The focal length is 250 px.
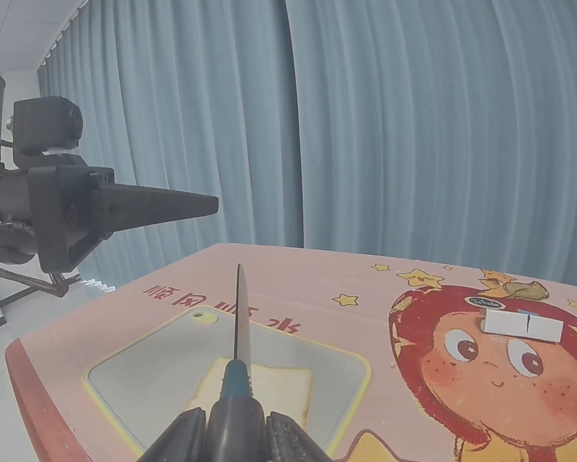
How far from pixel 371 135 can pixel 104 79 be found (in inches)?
74.61

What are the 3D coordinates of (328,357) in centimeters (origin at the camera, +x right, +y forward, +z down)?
(4.5, 23.5, 12.5)

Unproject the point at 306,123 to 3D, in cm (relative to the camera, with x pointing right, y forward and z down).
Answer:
(8.1, 100.6, -42.9)

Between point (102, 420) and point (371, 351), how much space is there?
272 mm

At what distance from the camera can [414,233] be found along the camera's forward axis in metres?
0.959

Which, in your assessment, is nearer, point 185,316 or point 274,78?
point 185,316

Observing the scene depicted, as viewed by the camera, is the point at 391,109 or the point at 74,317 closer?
the point at 74,317

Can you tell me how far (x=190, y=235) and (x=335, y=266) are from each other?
1200mm

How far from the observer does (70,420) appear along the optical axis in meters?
0.128

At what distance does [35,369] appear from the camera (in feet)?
0.589

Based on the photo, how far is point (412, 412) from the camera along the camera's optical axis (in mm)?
165

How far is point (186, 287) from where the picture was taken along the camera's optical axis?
0.418 metres

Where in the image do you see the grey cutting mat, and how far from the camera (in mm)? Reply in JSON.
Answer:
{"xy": [151, 378], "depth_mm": 194}

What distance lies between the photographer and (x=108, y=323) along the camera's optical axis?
0.297 m

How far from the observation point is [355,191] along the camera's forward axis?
101.5 centimetres

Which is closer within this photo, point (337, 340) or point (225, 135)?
point (337, 340)

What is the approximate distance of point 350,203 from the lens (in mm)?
1036

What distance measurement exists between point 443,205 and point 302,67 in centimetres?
74.3

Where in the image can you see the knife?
[238, 316]
